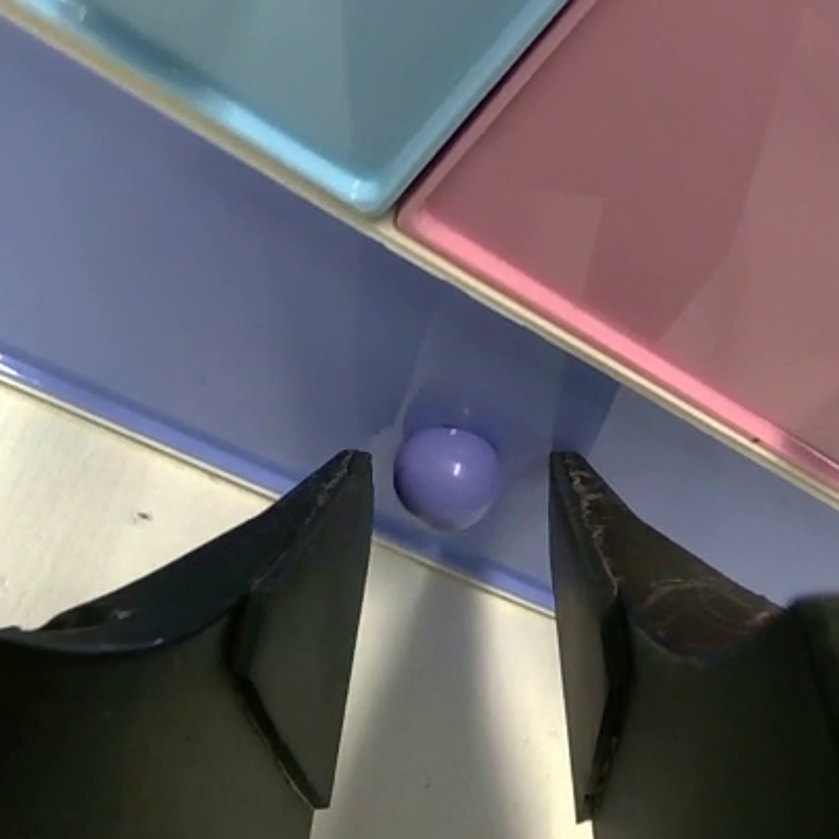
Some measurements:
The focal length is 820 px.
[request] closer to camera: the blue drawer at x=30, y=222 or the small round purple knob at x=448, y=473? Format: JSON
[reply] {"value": "blue drawer"}
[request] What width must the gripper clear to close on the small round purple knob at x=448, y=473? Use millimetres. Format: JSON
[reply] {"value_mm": 19}
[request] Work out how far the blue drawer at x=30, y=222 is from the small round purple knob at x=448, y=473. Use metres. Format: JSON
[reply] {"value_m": 0.073}
